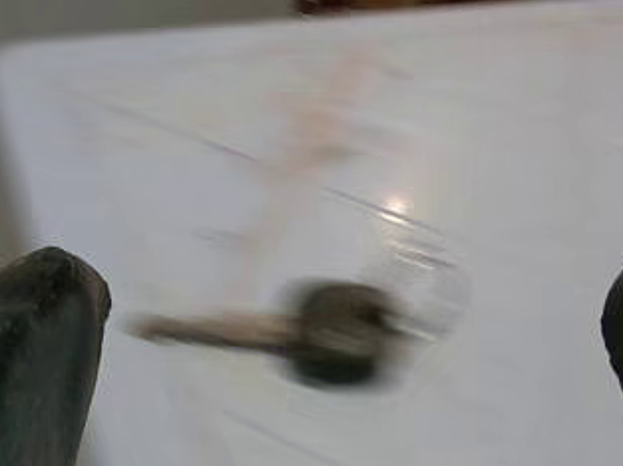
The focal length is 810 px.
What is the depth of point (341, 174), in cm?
32.2
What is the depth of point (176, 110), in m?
0.346
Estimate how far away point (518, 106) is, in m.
0.390
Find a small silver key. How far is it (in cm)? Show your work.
Location: (337, 331)
Edge pixels: (136, 333), (397, 333)
Apparent size = 397 - 136 = 261 px
True size: about 7.9 cm
Depth = focal length * true size / apparent size = 810 * 7.9 / 261 = 24.5 cm
